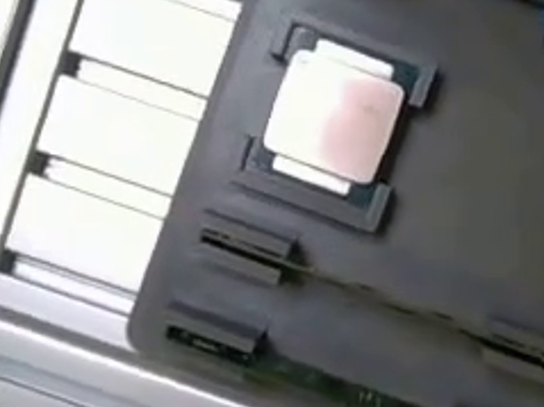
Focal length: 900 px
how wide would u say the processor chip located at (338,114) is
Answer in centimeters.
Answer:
I'd estimate 4.2 cm.
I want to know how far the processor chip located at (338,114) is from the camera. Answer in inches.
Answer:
Somewhere near 12.4 in.
